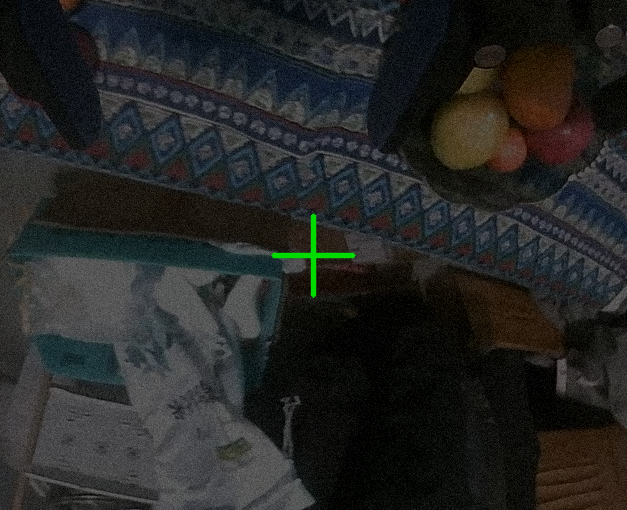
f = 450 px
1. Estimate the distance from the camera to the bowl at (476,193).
39.5 centimeters
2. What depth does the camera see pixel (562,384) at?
95.7 centimeters
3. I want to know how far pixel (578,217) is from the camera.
47.6 centimeters
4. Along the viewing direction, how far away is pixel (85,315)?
49.6 centimeters
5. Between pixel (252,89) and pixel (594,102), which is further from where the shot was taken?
pixel (252,89)
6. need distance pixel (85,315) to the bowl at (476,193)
46.4 centimeters
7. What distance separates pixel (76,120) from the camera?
8.7 centimeters
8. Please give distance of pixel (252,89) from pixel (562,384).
102.5 centimeters
